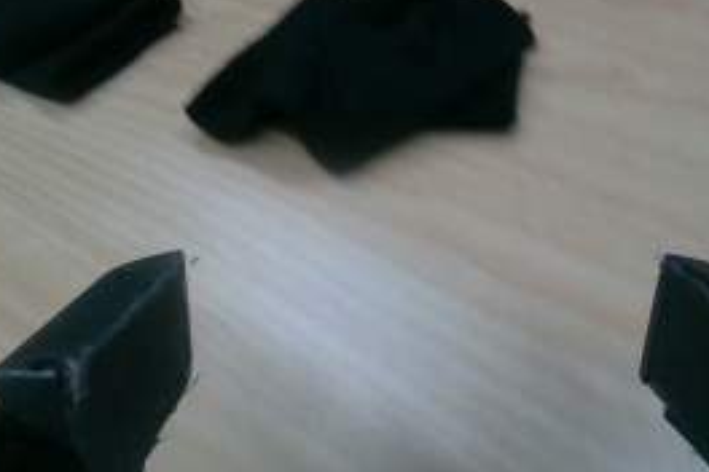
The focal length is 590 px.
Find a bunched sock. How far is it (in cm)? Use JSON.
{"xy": [369, 60], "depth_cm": 20.0}
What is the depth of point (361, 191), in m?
0.194
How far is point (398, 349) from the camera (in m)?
0.158
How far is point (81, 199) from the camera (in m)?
0.197
